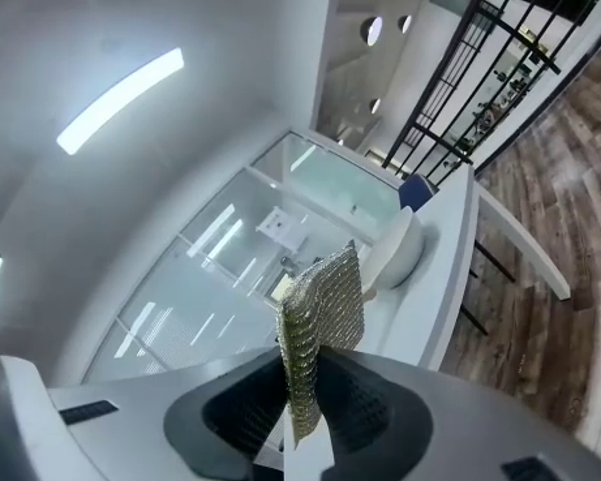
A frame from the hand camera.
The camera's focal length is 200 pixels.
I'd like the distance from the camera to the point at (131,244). Around 187.9 cm
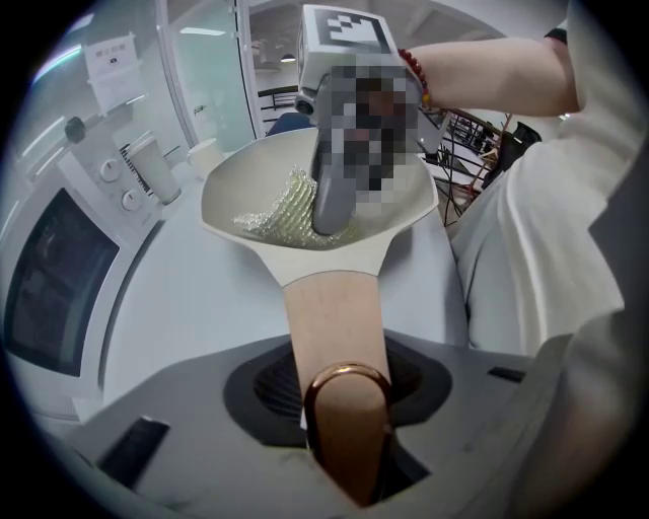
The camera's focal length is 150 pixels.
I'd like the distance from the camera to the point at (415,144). Around 10.6 cm
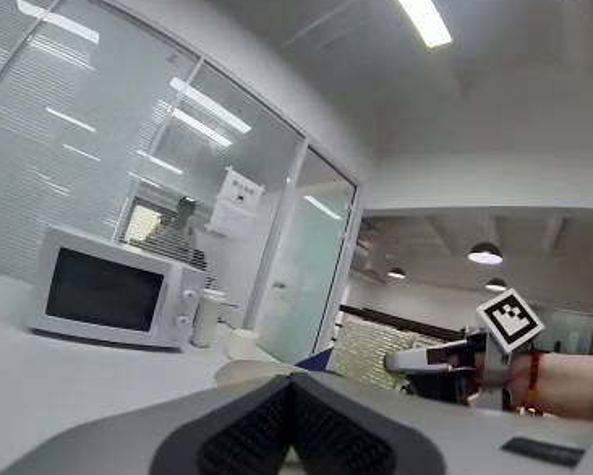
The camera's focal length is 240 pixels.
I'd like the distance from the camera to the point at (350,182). Around 258.4 cm
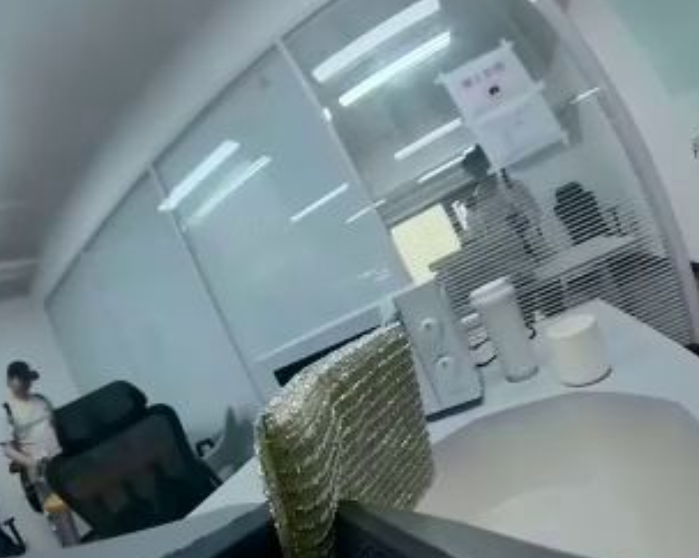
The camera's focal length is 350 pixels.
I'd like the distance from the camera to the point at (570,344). Around 49.2 cm
